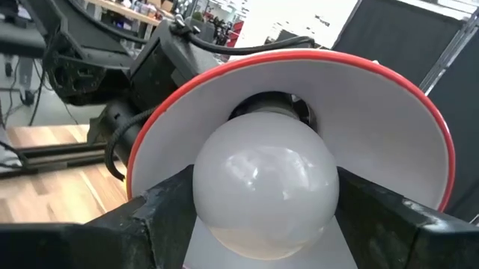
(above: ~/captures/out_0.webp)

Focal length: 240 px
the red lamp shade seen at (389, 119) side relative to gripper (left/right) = right
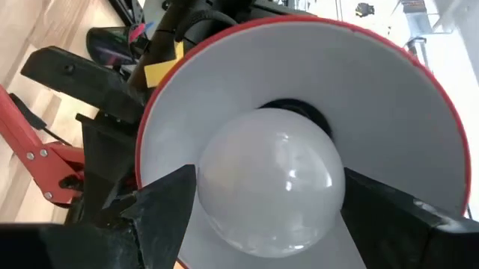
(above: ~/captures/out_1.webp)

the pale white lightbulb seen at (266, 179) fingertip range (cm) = 2.8
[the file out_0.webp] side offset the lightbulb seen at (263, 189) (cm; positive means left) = 0.3
